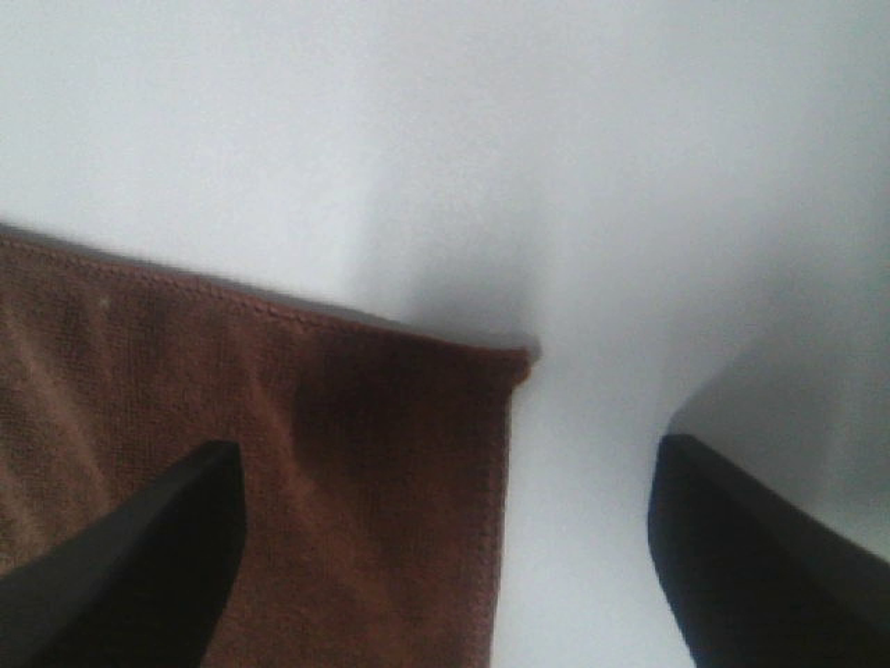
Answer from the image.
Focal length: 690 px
<question>Tell me the distance between the camera and the towel @ (x=278, y=459).</question>
<answer>14.0 centimetres</answer>
<question>What direction, left or right, puts the gripper in line with the towel @ (x=278, y=459)?</question>
<answer>Left</answer>
